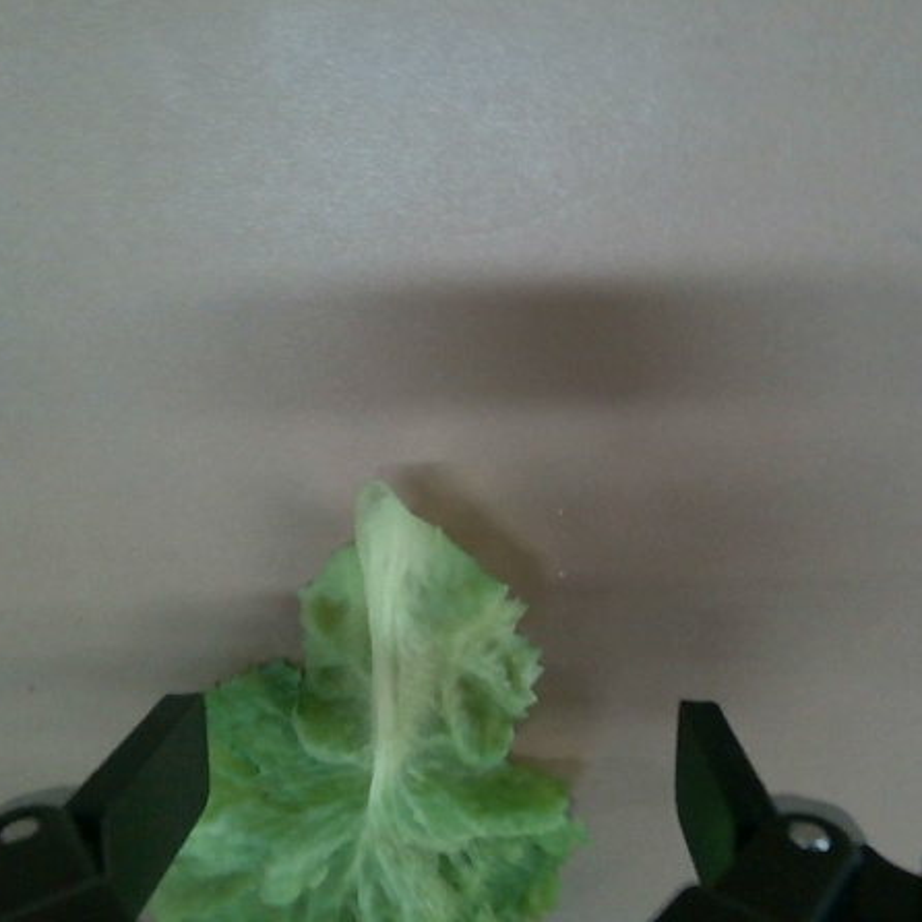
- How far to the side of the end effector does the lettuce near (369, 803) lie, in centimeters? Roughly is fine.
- 2 centimeters left.
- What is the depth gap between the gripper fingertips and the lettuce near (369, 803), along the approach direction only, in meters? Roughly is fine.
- 0.03 meters.
